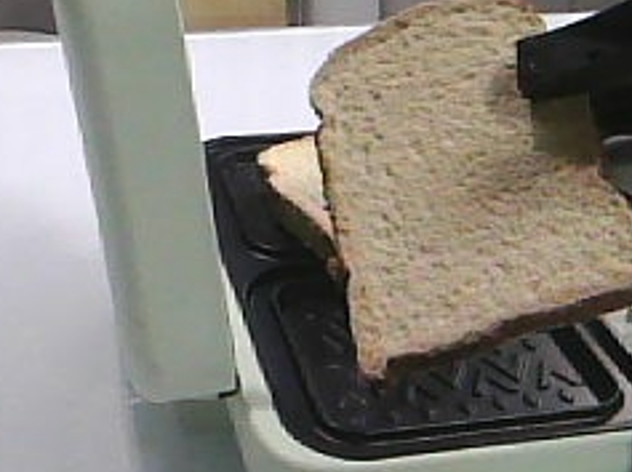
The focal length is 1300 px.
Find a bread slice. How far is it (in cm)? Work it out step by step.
Location: (481, 222)
Opposite edges: (330, 210), (594, 135)
Size in the image = √((594 - 330)² + (210 - 135)²) = 274 px
Actual size ≈ 9.4 cm
Depth = focal length × actual size / size in the image = 1300 × 9.4 / 274 = 44.6 cm
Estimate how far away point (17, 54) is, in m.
0.889
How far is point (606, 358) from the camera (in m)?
0.474
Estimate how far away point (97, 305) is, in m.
0.602
